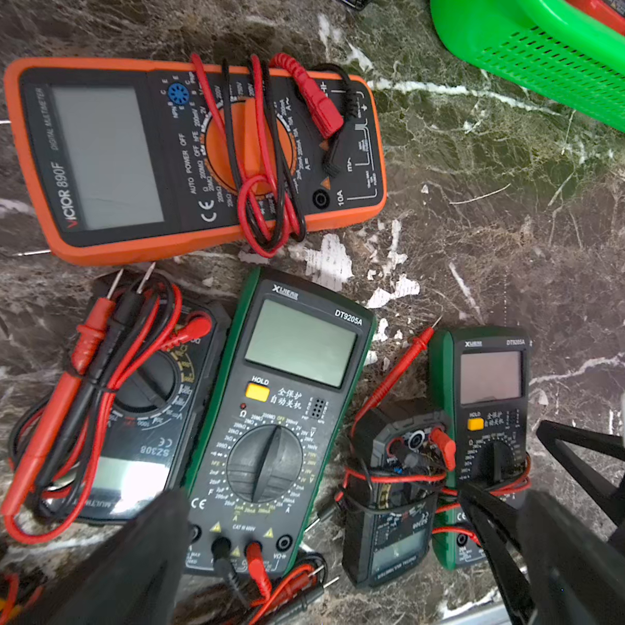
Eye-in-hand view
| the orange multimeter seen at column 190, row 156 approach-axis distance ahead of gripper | 114 millimeters |
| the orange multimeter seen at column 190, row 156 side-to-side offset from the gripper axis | left 76 millimeters |
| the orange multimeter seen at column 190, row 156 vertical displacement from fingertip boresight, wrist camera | up 75 millimeters |
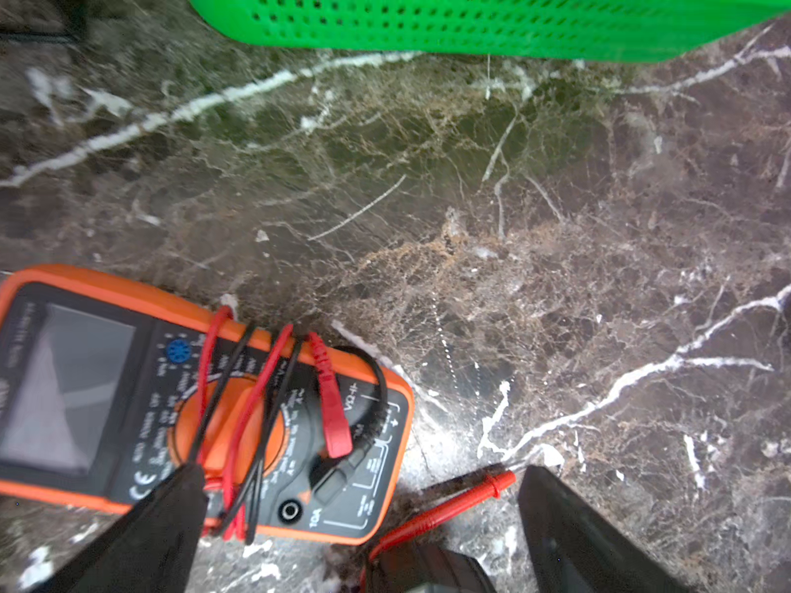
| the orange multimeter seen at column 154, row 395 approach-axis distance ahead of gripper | 39 millimeters |
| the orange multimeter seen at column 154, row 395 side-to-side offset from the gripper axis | left 82 millimeters |
